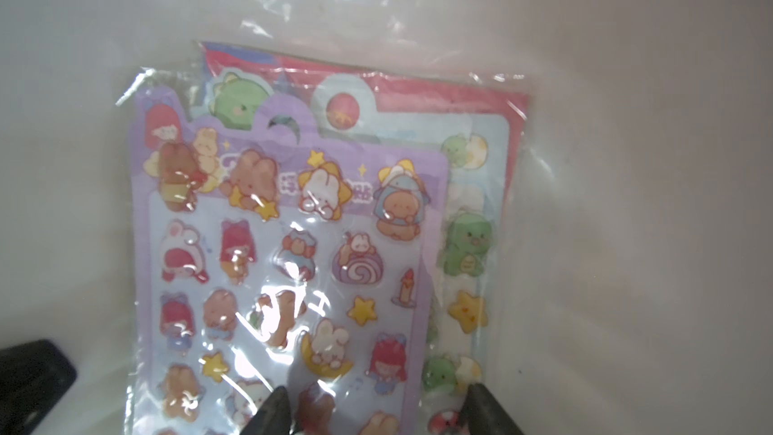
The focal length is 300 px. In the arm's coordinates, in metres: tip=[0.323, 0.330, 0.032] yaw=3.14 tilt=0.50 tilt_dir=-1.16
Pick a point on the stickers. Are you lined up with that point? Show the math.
Stickers: pixel (295, 264)
Spot straight below the gripper: (384, 404)
Gap right in the image ~ -0.025 m
Gap up in the image ~ 0.041 m
Image right, in the arm's axes = (cos(yaw), sin(yaw)) = (cos(3.14), sin(3.14)) = (-1.000, 0.002)
Image up, in the arm's axes = (-sin(yaw), cos(yaw)) = (-0.002, -1.000)
Move = gap right * image right + gap up * image up = -0.025 * (-1.000, 0.002) + 0.041 * (-0.002, -1.000) = (0.025, -0.041) m
Target = tip + move = (0.323, 0.330) + (0.025, -0.041) = (0.348, 0.289) m
Distance to move = sqrt(0.025**2 + (-0.041)**2) = 0.048 m
Lined up (within 0.02 m)? 0.048 >= 0.02, so no
